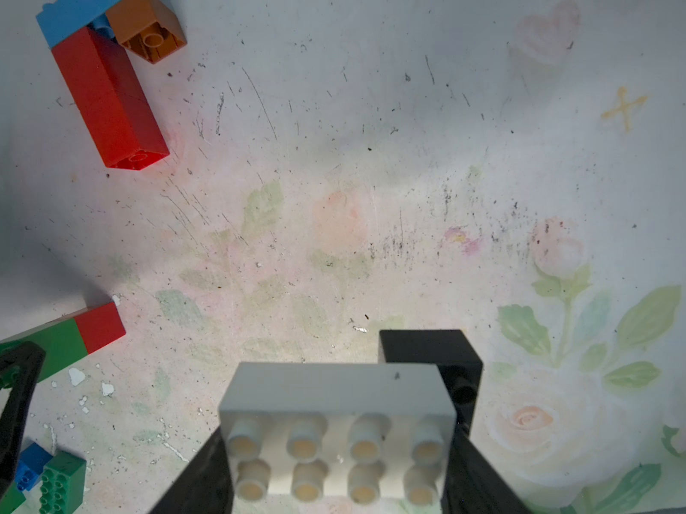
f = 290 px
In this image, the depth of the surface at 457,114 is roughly 21 cm.
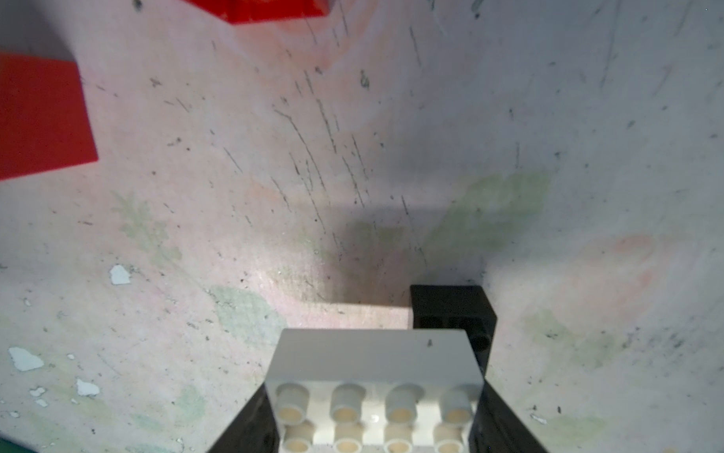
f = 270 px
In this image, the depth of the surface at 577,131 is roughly 9 cm.
